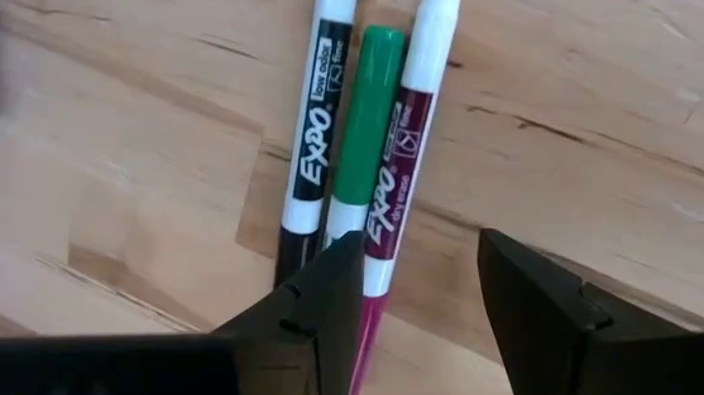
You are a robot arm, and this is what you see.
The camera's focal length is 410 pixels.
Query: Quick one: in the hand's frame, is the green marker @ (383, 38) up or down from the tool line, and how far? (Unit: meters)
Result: 0.052 m up
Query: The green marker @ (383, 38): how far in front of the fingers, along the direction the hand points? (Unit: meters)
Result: 0.008 m
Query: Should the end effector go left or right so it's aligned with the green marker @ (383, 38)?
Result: Left
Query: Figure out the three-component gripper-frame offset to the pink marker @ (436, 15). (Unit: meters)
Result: 0.001 m right; 0.057 m up; 0.006 m forward
